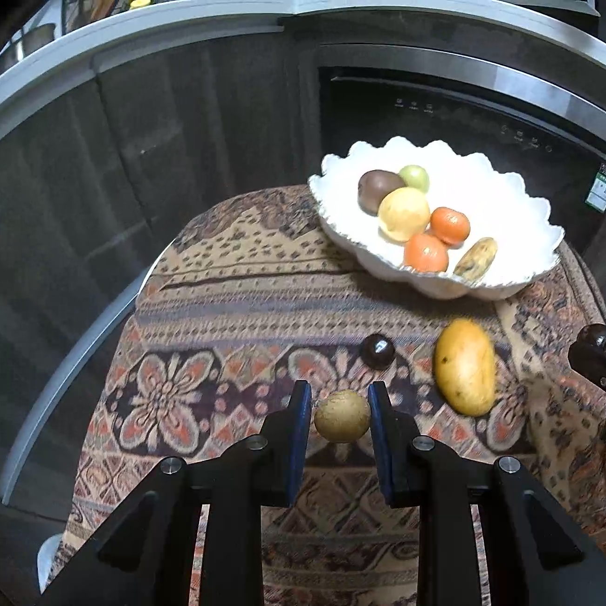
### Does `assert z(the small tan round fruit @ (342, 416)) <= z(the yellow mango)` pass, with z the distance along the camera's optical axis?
yes

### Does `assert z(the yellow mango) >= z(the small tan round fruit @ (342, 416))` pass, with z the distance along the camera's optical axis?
yes

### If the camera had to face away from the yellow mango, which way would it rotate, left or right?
left

